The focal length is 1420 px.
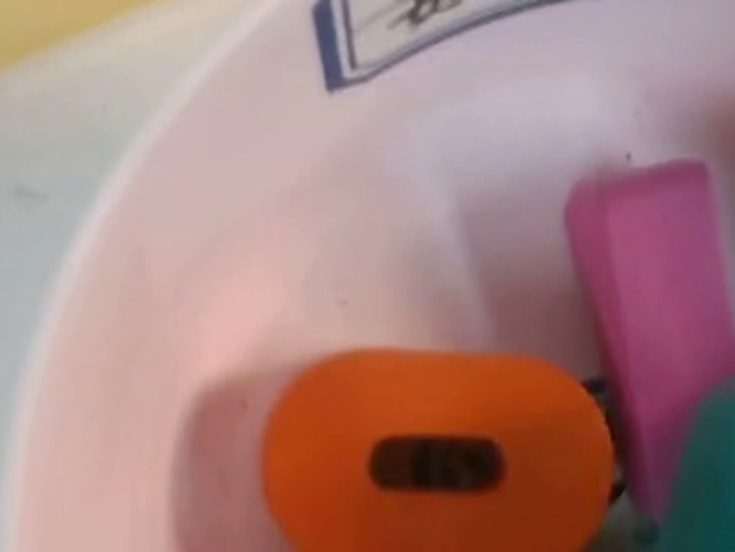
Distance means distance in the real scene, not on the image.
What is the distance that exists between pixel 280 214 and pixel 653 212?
3.9cm

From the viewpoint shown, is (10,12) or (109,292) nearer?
(109,292)

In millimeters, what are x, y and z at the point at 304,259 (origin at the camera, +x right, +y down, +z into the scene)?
(-7, -2, 158)

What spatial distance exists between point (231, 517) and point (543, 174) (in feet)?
0.170

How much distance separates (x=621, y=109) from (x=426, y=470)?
0.151 feet

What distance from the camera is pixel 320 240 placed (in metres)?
0.158

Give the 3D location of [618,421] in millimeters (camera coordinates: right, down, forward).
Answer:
(27, 16, 155)

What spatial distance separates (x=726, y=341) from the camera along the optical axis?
0.151 metres

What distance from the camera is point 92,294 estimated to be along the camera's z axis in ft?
0.396

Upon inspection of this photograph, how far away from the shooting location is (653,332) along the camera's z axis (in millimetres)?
150

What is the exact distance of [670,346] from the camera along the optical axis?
15.0 cm

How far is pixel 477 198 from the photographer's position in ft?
0.529

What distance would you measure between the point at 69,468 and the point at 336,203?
0.047m

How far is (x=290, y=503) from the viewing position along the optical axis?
0.149m

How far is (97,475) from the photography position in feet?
0.432

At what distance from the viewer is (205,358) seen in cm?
15.4

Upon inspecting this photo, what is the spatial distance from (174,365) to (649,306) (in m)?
0.050

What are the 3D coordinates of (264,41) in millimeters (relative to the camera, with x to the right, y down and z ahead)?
(-9, -20, 123)

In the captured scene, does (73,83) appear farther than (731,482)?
Yes

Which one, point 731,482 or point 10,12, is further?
point 10,12

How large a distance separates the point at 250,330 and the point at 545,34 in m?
0.045
